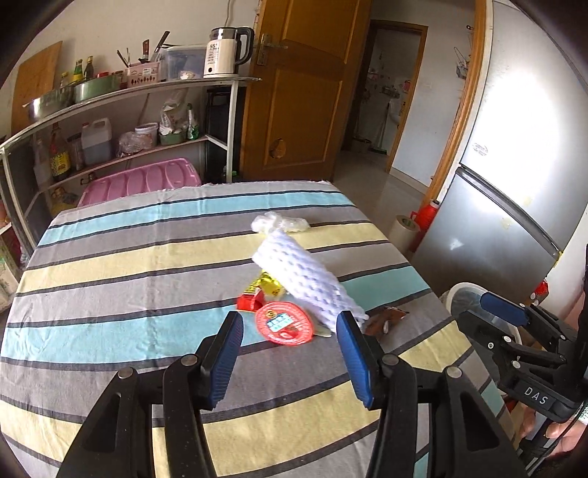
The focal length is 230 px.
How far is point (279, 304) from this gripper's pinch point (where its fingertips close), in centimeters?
3.8

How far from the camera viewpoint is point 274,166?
124.5 cm

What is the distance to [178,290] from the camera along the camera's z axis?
206 mm

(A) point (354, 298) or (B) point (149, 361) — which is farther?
(A) point (354, 298)

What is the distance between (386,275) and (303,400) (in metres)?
0.187

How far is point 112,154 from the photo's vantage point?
742 millimetres

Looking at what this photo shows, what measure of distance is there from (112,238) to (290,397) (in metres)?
0.295

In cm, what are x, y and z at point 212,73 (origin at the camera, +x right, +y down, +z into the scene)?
(-30.2, -70.0, 60.6)

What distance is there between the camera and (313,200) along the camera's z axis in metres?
0.386

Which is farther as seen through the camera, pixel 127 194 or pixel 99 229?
pixel 127 194

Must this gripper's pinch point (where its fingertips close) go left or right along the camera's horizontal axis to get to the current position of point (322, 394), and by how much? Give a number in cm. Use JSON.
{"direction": "right", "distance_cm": 2.5}

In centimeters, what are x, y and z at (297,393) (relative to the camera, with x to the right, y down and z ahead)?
(0.4, 10.7, 15.5)

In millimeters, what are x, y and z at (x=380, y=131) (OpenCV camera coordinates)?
(1427, -2017, 3020)

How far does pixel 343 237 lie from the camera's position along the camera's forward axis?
315 millimetres

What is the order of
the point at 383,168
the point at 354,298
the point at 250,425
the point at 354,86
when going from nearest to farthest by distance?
1. the point at 250,425
2. the point at 354,298
3. the point at 354,86
4. the point at 383,168

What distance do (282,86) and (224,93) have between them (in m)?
0.352

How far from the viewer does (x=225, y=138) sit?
96.4 centimetres

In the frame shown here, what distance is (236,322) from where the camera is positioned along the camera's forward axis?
108 millimetres

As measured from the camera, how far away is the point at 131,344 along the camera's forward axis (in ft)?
0.499

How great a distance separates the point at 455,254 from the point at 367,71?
9.199 feet

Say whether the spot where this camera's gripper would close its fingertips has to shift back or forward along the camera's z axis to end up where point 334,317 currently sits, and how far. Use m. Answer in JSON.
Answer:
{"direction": "forward", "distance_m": 0.042}

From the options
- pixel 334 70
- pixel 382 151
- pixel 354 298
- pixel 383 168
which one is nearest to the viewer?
pixel 354 298

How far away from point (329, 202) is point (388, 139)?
3.446 m

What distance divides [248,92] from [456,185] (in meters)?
0.961

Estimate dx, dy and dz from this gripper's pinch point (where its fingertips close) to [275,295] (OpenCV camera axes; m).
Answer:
(-0.014, -0.002, 0.064)

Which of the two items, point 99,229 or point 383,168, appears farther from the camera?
point 383,168

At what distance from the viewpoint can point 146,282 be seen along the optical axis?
20.4 centimetres
